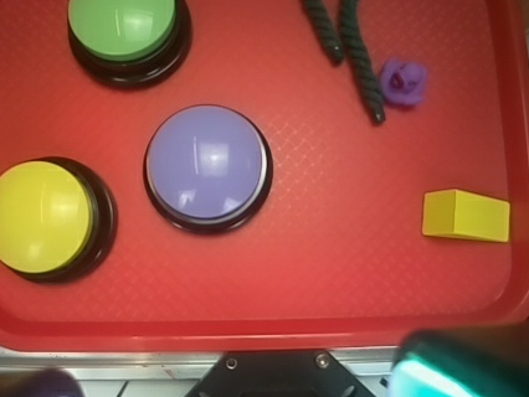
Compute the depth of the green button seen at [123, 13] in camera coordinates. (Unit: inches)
10.2
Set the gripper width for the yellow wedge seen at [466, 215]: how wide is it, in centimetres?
3.2
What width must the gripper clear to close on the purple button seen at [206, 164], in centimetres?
7.7
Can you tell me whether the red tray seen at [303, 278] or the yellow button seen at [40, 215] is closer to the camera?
yellow button
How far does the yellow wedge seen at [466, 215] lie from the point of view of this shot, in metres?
0.272
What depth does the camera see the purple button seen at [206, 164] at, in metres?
0.258
